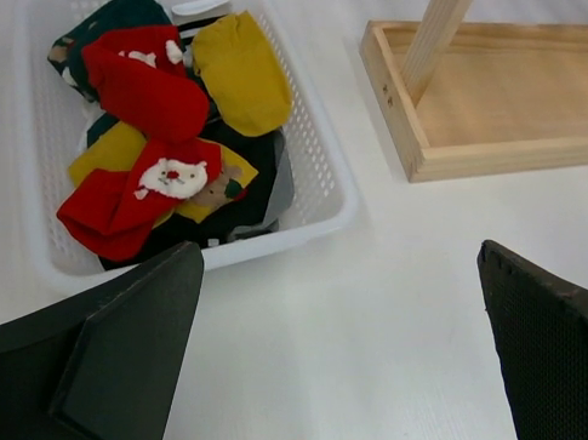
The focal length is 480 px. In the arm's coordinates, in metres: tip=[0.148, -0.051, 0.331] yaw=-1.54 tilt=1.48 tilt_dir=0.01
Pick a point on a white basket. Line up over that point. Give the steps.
White basket: at (50, 115)
Going straight down, the gripper lands at: (262, 421)
Gap right in the picture ≈ -0.227 m
Gap up in the picture ≈ 0.241 m
Picture right, in the arm's axes = (cos(yaw), sin(yaw)) = (cos(-1.54), sin(-1.54)) = (0.031, -1.000)
Picture up, in the arm's axes = (-sin(yaw), cos(yaw)) = (1.000, 0.031)
Move = gap right × picture right + gap up × picture up = -0.227 × (0.031, -1.000) + 0.241 × (1.000, 0.031) = (0.234, 0.234) m
New position = tip + move = (0.148, -0.051) + (0.234, 0.234) = (0.382, 0.183) m
Length of the move = √(0.234² + 0.234²) = 0.331 m
Lined up before the move (within 0.02 m)? 0.331 ≥ 0.02, so no
